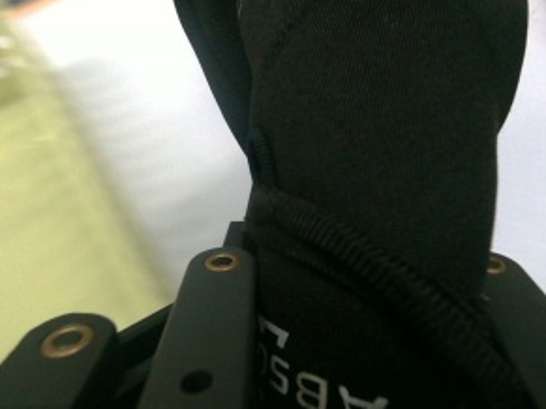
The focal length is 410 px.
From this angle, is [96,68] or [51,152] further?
[96,68]

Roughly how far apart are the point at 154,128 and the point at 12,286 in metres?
0.118

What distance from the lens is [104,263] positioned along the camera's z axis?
23.0 cm

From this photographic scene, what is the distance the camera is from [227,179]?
244mm

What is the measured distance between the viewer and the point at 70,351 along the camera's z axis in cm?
6.4

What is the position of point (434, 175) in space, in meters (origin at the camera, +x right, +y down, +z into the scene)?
(0.028, -0.005, 0.068)

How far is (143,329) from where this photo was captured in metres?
0.077

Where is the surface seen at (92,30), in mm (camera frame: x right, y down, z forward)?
(-125, -121, 296)

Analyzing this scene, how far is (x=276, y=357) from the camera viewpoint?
7.4 centimetres

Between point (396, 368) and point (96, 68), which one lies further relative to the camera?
point (96, 68)

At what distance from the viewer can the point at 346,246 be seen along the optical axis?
68 millimetres

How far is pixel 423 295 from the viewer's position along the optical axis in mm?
62

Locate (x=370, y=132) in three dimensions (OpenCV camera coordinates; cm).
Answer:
(1.7, -1.3, 7.1)

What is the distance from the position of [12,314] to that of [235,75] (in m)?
0.191

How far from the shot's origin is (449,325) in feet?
0.195

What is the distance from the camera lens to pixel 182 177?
0.247 meters

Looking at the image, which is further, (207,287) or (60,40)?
(60,40)

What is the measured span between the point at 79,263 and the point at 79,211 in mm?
31

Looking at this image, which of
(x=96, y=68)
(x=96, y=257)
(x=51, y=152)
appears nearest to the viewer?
(x=96, y=257)

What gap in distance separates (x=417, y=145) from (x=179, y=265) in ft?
0.593

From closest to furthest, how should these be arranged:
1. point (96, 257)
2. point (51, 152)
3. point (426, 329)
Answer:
point (426, 329) → point (96, 257) → point (51, 152)

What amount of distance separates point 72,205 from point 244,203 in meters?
0.100

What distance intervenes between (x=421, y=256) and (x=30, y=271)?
23.0 centimetres
